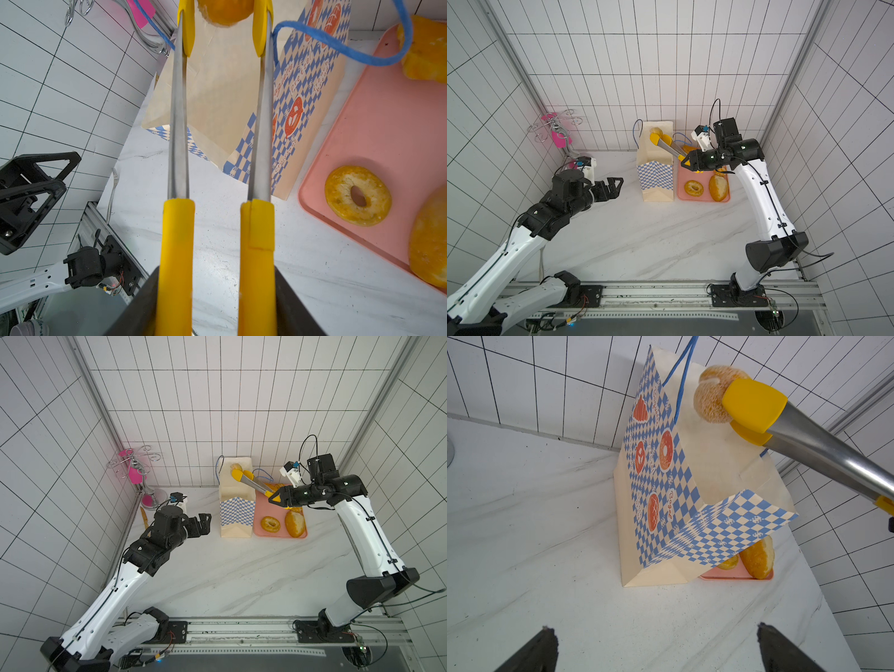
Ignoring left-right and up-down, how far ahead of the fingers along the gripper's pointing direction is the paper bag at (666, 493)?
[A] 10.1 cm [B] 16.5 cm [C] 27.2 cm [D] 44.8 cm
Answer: [B]
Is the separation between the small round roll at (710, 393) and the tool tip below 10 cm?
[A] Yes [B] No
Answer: [B]
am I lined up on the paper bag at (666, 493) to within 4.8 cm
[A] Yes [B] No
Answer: [A]
